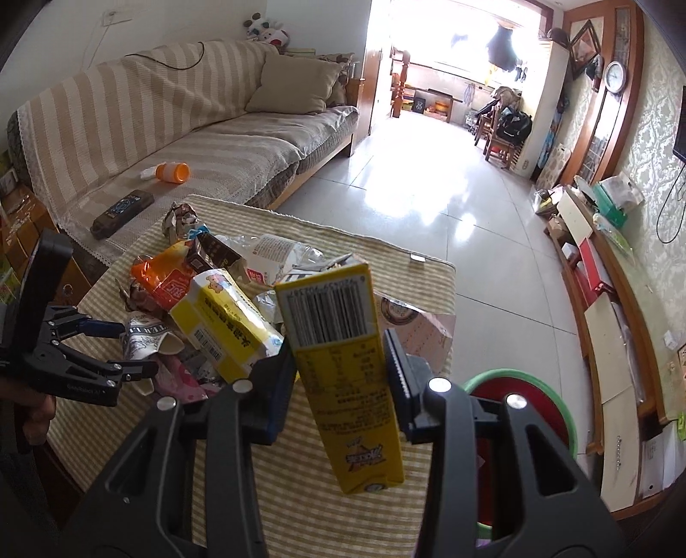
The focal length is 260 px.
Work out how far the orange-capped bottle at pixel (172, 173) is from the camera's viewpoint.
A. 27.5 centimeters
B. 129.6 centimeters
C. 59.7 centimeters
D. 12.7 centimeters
C
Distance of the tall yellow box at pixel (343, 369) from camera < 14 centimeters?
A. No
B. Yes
B
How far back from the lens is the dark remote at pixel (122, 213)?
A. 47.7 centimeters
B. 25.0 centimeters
A
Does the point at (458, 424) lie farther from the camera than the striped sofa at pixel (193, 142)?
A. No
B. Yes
A
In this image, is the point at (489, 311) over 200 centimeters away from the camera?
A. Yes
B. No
B
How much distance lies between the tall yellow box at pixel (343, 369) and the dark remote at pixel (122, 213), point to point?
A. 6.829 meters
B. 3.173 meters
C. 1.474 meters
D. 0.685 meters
D
